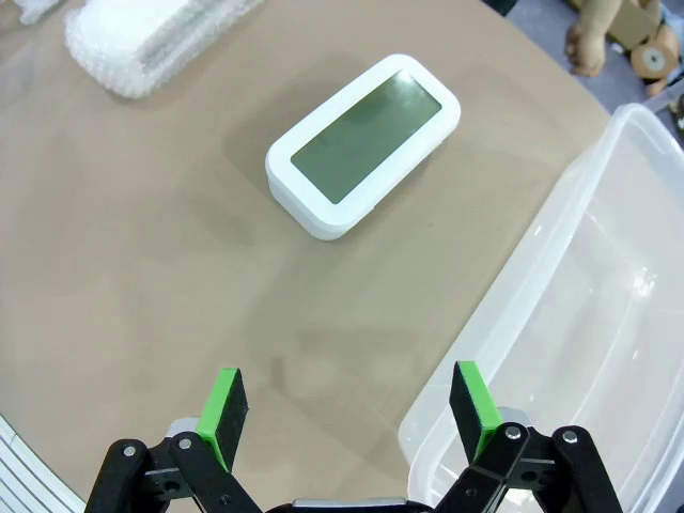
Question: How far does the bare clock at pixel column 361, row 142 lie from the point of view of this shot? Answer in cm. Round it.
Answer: ~24cm.

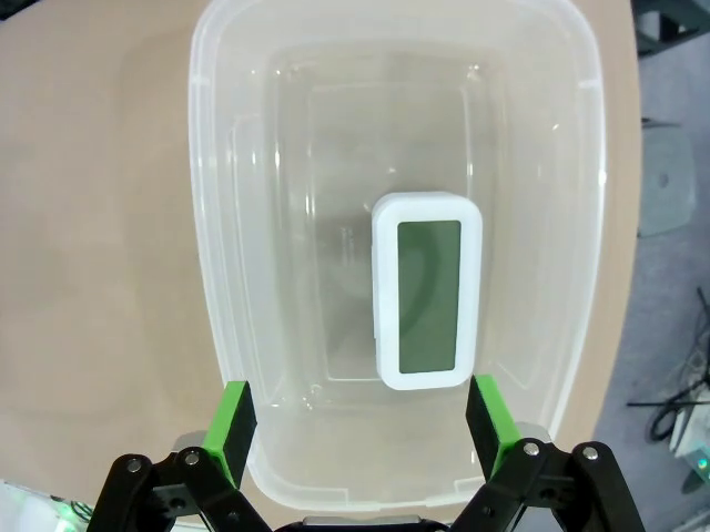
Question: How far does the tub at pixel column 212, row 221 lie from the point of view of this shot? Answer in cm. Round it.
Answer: ~19cm.

